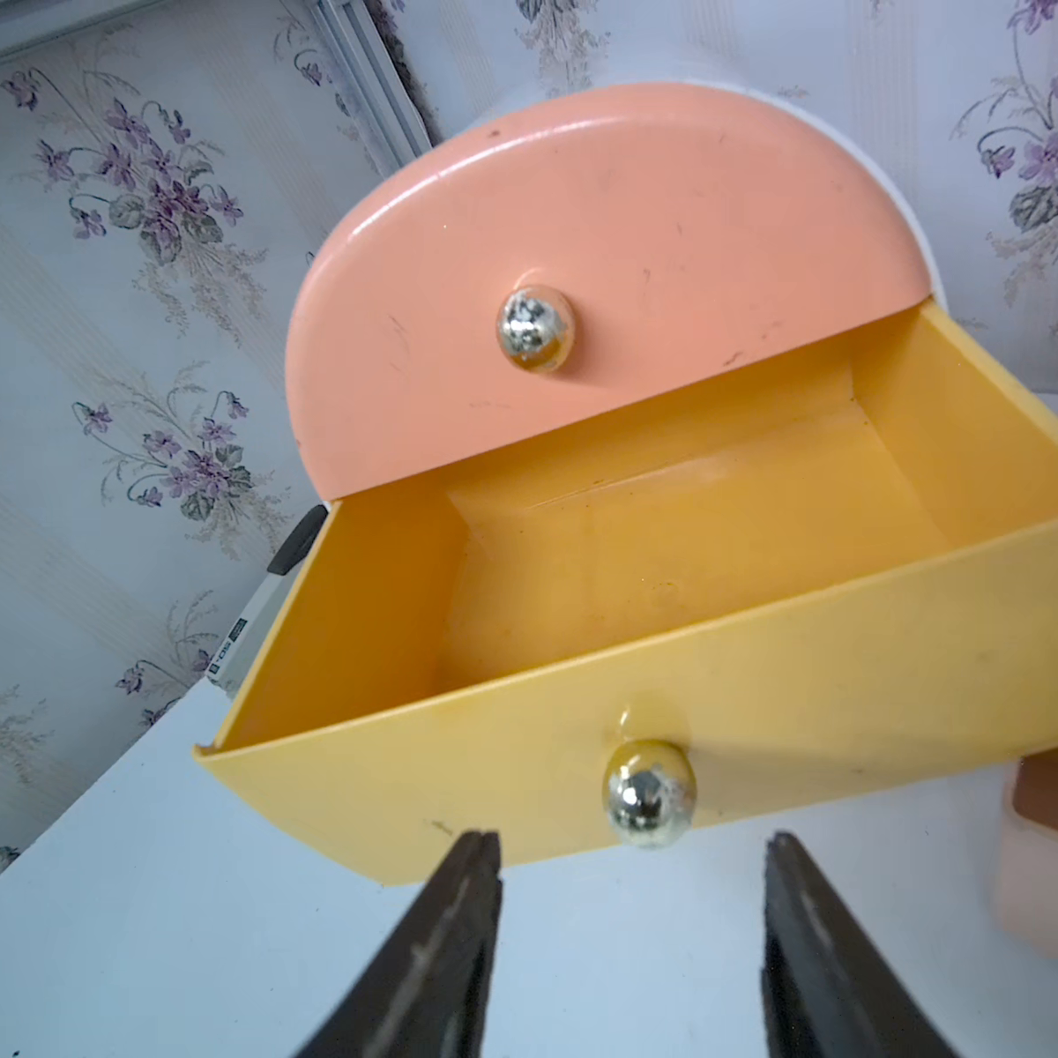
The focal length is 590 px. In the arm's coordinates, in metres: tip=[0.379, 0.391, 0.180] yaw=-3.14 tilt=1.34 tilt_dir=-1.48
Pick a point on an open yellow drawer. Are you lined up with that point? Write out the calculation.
Open yellow drawer: pixel (816, 697)
Where the gripper would land if lowered vertically: below the picture
Offset right in the picture ≈ 0.037 m
Offset up in the picture ≈ 0.038 m
Picture right, in the arm's axes = (cos(yaw), sin(yaw)) = (cos(-3.14), sin(-3.14)) = (-1.000, -0.002)
Picture up, in the arm's axes = (-sin(yaw), cos(yaw)) = (0.002, -1.000)
Move = offset right × picture right + offset up × picture up = 0.037 × (-1.000, -0.002) + 0.038 × (0.002, -1.000) = (-0.037, -0.038) m
Goal = tip + move = (0.379, 0.391) + (-0.037, -0.038) = (0.342, 0.353) m
Distance to move = √((-0.037)² + (-0.038)²) = 0.053 m
Lined up (within 0.02 m)? 0.053 ≥ 0.02, so no
